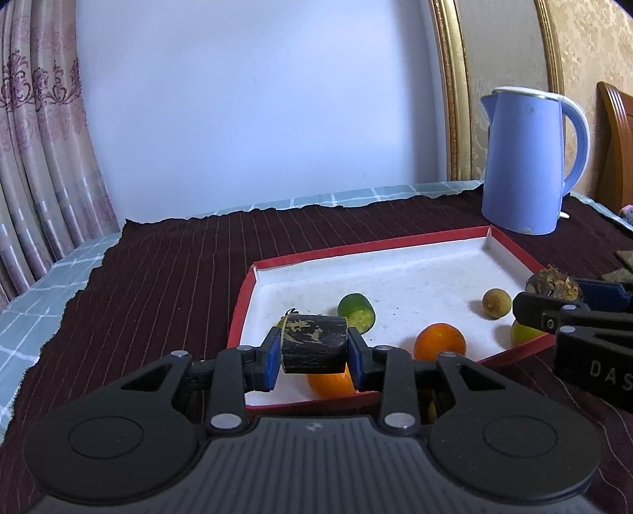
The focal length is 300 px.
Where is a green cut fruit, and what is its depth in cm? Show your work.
Location: (357, 311)
Edges: (344, 297), (371, 327)
Size in the image = sqrt((371 - 344)**2 + (327 - 297)**2) = 40 px
Actual size ~ 3.8 cm
Depth = focal length * actual size / size in the image = 300 * 3.8 / 40 = 28.5 cm
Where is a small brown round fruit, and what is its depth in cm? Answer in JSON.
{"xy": [495, 303], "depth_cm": 24.5}
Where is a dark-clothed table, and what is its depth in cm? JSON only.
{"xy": [178, 269], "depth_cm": 43.6}
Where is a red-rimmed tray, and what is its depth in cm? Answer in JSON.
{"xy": [396, 242], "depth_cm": 35.0}
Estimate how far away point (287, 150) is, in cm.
85.4
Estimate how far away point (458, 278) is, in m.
0.32
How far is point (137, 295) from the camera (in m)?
0.39
